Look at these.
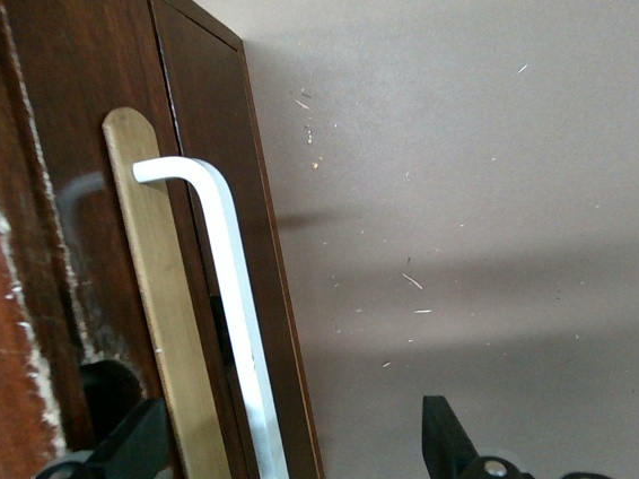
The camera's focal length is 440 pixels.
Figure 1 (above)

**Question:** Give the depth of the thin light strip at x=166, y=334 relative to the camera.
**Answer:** ~15.9 cm.

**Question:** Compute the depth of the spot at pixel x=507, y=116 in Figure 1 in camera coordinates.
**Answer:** ~27.1 cm.

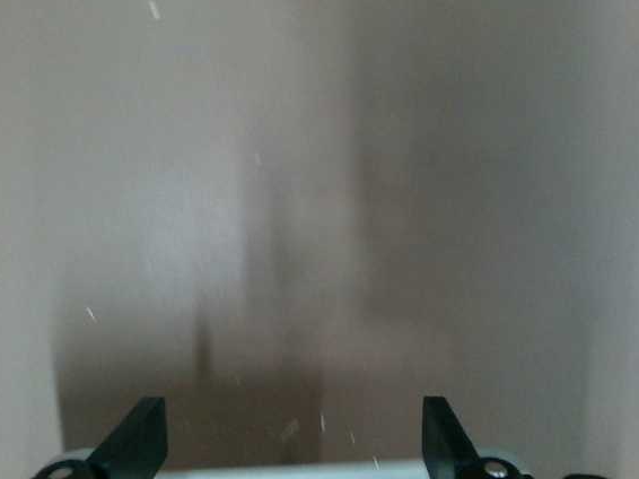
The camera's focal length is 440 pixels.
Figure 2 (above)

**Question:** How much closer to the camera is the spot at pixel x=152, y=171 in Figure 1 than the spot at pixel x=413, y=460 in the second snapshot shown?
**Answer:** 14.0 cm.

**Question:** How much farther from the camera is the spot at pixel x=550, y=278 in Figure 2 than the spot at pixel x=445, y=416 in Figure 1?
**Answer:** 15.6 cm.

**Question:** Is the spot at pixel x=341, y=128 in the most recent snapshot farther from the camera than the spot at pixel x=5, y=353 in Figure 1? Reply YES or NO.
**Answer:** YES.

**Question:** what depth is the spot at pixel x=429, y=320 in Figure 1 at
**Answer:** ~30.0 cm.

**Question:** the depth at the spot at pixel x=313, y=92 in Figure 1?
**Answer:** ~29.5 cm.

